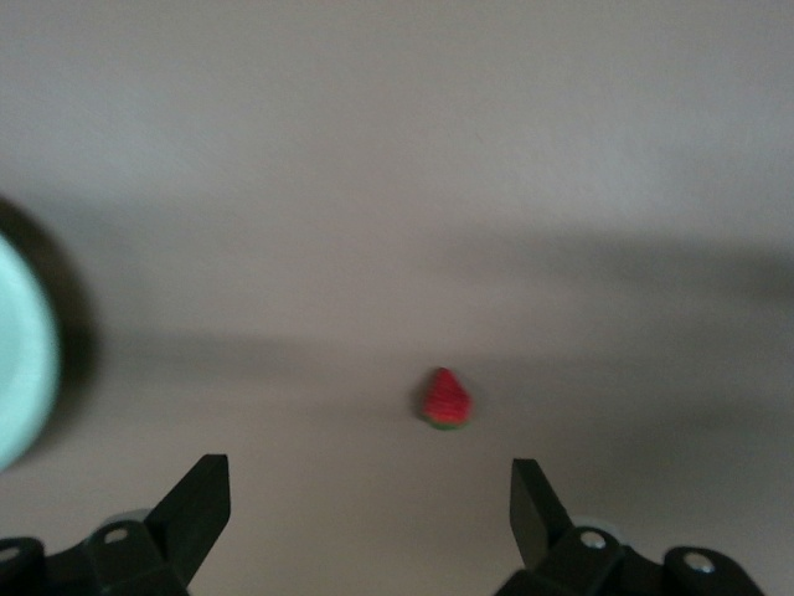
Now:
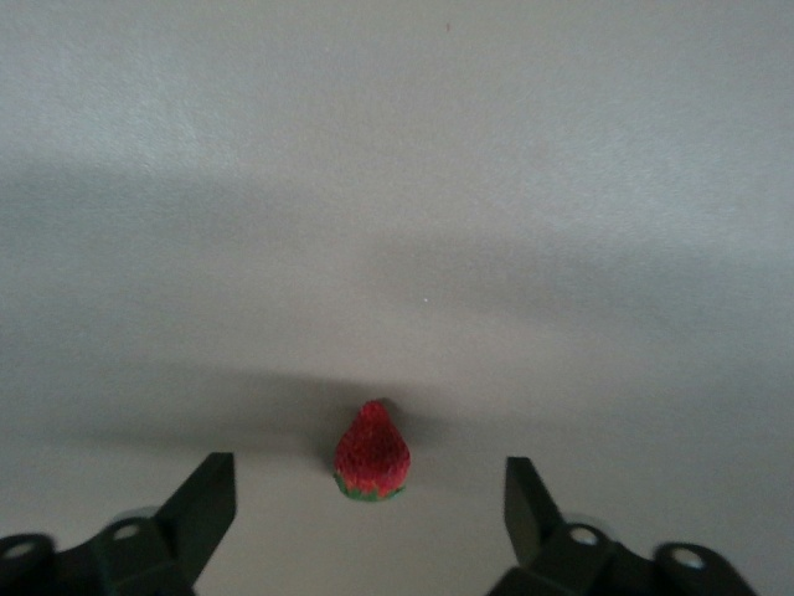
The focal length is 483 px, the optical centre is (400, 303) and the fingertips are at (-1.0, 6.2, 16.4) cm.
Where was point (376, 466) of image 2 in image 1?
[450, 406]
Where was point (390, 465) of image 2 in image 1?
[458, 405]
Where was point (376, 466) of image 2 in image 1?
[450, 406]
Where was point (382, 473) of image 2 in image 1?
[454, 410]
